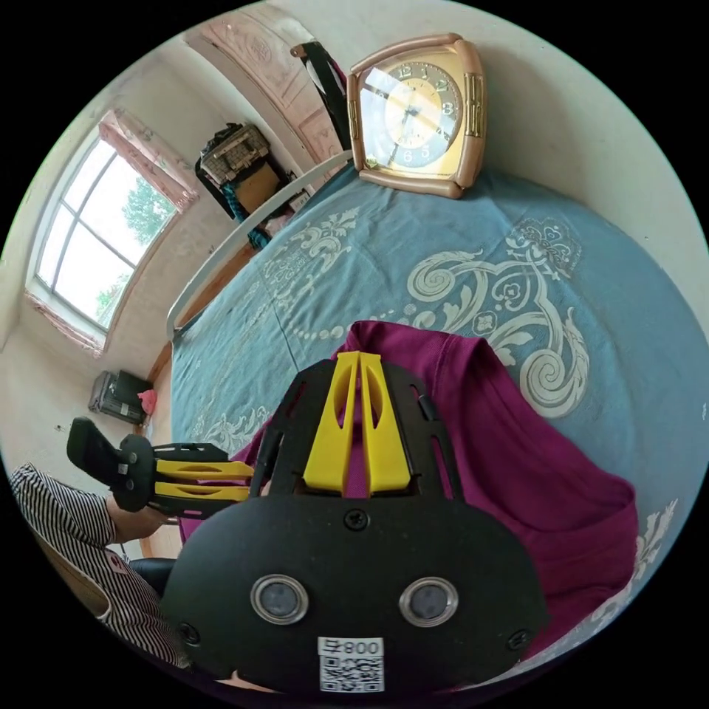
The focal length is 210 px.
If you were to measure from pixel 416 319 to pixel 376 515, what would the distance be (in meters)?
0.223

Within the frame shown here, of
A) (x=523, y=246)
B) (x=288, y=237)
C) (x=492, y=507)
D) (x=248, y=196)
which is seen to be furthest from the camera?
(x=248, y=196)

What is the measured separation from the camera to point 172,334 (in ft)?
1.883

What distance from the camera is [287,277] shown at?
41.2 cm

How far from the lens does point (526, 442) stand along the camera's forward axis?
0.134 metres

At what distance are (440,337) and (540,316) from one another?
0.123 meters

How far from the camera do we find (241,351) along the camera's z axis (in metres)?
0.377

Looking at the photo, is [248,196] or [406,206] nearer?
[406,206]

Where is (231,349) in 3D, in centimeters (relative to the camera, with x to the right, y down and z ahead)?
(-27.1, -2.7, 40.0)

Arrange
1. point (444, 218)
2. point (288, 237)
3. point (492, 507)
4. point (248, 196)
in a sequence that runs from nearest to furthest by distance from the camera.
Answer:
point (492, 507)
point (444, 218)
point (288, 237)
point (248, 196)

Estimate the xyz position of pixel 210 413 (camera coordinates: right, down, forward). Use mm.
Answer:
(-294, 102, 350)

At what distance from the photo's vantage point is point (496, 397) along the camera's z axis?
162mm

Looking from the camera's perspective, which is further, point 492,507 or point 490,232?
point 490,232

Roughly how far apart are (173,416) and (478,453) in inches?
26.96

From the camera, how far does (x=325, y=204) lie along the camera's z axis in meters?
0.504

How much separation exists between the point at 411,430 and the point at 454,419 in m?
0.121

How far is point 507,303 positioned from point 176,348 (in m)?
0.910

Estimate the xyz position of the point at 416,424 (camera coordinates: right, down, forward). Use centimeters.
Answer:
(2.3, 2.4, 7.8)

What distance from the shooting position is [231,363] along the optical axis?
37.7cm

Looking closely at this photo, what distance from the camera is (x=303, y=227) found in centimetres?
49.2

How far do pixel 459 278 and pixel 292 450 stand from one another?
0.862ft

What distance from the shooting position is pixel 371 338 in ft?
0.779
